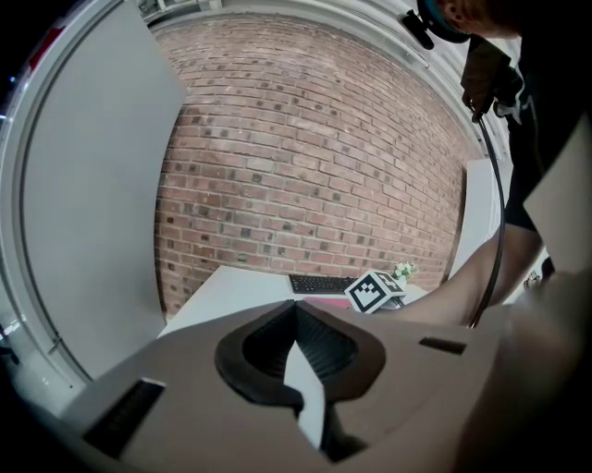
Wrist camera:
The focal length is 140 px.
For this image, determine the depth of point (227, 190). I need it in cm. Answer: 53.8
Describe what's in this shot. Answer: A wide fisheye view past dark gripper jaws shows a white desk against a brick wall, with a keyboard, a marker cube and a small plant on it, and a person reaching in from the right.
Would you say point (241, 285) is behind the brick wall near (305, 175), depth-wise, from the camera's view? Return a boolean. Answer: false
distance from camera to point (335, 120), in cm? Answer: 54.6
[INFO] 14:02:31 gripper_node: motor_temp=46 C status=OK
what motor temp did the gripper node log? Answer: 46 C
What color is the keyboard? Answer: The keyboard is black.
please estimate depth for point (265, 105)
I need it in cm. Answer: 48.8
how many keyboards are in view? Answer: Just one
